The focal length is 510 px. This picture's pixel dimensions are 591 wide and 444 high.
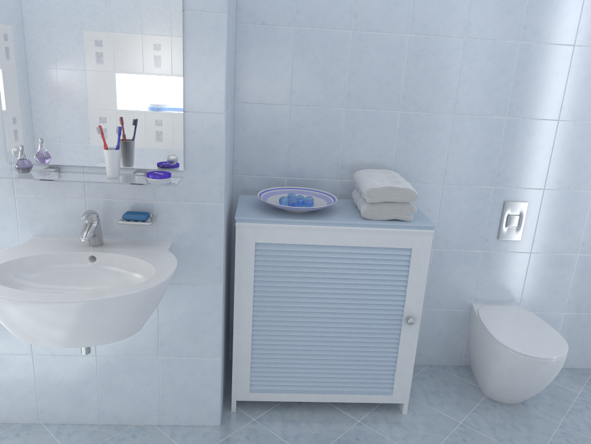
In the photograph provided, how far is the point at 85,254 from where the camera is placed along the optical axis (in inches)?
71.8

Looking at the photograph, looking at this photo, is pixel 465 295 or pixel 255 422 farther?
pixel 465 295

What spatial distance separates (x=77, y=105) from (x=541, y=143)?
2.04 meters

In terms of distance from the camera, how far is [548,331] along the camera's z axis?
2.41 metres

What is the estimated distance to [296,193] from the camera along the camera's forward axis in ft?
7.65

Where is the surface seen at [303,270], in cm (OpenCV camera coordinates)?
(3, 20, 213)

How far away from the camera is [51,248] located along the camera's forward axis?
182 cm

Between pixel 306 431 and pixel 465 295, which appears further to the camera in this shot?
pixel 465 295

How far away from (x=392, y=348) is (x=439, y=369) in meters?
0.63

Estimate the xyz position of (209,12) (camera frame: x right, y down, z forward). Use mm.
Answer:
(-290, -703, 1720)

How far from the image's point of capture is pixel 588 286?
268 cm

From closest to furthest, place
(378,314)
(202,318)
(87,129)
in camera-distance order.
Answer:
(87,129), (202,318), (378,314)

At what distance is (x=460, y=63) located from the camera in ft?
7.56

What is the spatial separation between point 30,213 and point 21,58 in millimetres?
551

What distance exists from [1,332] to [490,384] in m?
2.16

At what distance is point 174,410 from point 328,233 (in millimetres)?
1007

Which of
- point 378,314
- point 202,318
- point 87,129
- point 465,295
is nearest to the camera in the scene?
point 87,129

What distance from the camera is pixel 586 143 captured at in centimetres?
245

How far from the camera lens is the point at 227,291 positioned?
7.60ft

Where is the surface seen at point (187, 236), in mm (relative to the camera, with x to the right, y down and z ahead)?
(-413, 56, 1955)

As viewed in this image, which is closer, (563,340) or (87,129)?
(87,129)

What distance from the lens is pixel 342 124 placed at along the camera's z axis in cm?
236

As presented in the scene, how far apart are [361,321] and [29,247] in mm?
1339
